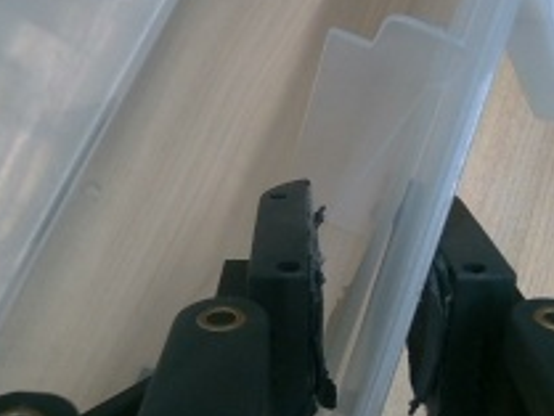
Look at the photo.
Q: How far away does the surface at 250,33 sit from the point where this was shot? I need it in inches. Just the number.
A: 7.4
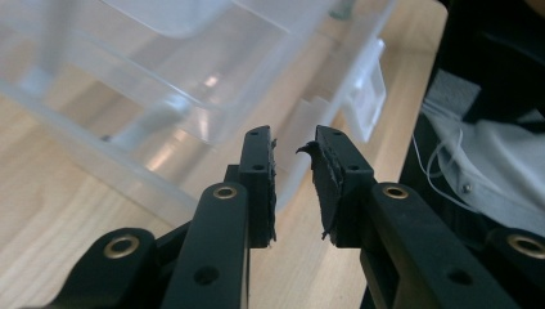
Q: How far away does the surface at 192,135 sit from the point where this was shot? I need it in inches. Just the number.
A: 10.2
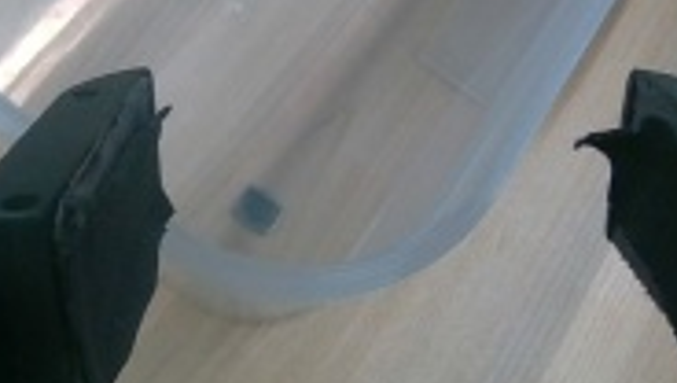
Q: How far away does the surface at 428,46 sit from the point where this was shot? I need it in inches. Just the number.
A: 9.3
